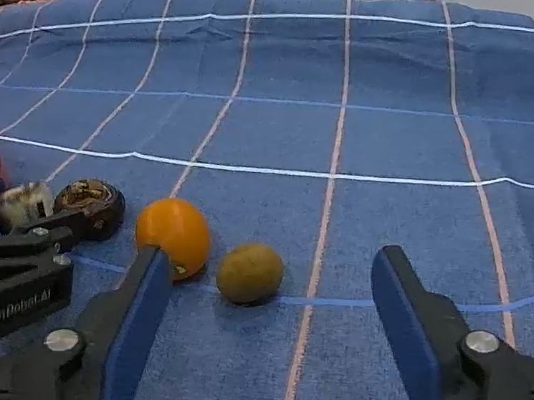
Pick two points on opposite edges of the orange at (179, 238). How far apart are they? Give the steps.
Actual size ~ 3.9 cm
Opposite edges: (145, 207), (206, 263)
Apparent size = sqrt((206 - 145)**2 + (263 - 207)**2) = 83 px
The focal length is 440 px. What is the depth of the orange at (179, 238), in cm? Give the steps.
Distance from the camera = focal length * actual size / apparent size = 440 * 3.9 / 83 = 20.7 cm
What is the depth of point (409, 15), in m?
0.360
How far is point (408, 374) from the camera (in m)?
0.077
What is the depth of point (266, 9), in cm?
38.9
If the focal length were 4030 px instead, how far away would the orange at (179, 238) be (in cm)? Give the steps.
Distance from the camera = focal length * actual size / apparent size = 4030 * 3.9 / 83 = 189.4 cm
